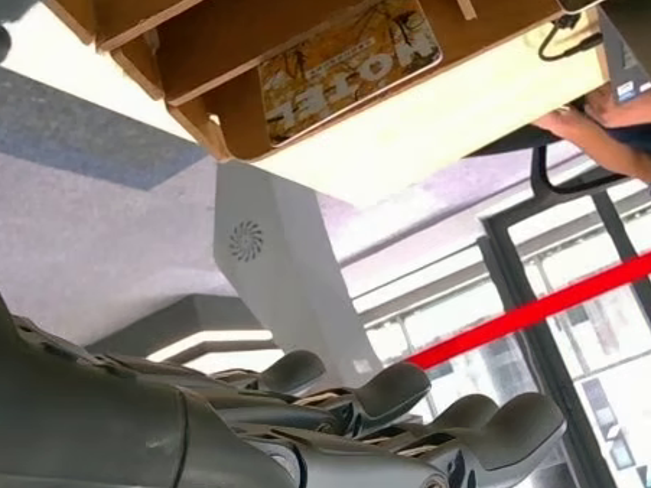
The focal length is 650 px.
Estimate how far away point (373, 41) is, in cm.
18.9
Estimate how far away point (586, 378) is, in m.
3.499
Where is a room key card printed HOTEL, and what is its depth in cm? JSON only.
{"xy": [373, 49], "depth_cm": 18.7}
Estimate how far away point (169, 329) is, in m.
3.467
